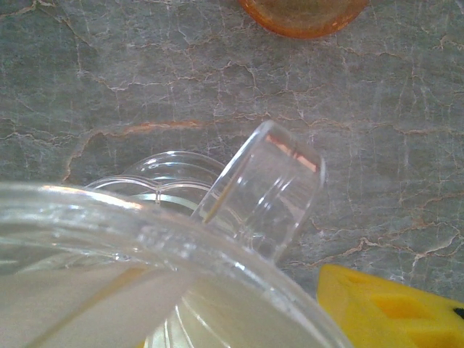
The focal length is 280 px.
How much do the fingers need to go left or right to get in line with the filter at [72, 304]?
A: 4.0 centimetres to the left
B: 4.0 centimetres to the right
A: 4.0 centimetres to the left
